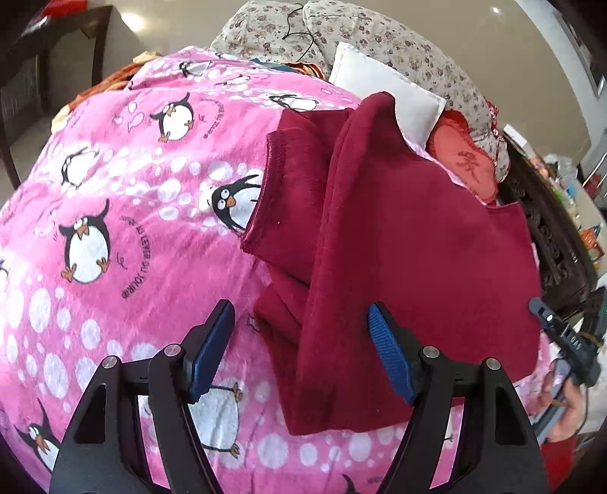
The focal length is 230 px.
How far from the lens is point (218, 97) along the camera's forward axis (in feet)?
0.555

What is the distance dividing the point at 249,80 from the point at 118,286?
25.7cm

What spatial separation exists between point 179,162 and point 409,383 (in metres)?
0.188

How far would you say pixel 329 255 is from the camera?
112 mm

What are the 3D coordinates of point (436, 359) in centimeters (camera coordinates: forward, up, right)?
(6.5, -3.9, 4.8)

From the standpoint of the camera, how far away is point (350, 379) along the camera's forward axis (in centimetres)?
10.6

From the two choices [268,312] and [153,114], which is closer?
[268,312]

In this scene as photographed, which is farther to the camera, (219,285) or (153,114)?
(153,114)

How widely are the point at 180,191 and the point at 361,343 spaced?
150 millimetres

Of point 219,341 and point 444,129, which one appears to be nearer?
point 219,341

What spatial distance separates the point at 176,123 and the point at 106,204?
89mm

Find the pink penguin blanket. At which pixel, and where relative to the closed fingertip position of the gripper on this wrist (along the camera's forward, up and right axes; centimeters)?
[114, 212], offset (-2.0, 5.7, -11.6)

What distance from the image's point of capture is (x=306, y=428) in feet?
0.330

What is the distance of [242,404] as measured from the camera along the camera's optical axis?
0.105m

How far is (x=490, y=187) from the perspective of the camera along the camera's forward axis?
64.9cm

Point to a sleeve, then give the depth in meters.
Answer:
[288,182], 0.119 meters

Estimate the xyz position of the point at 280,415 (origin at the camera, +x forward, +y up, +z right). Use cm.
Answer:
(11.0, -9.7, -1.2)

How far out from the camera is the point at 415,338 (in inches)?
3.16

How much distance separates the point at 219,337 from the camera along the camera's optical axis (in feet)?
0.296
